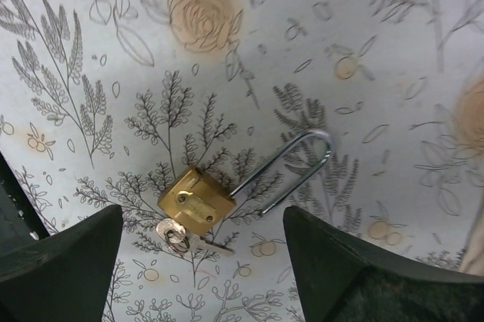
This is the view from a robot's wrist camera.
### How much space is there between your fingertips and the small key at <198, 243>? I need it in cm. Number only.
3.0

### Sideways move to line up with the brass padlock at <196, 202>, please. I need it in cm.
0.3 to the left

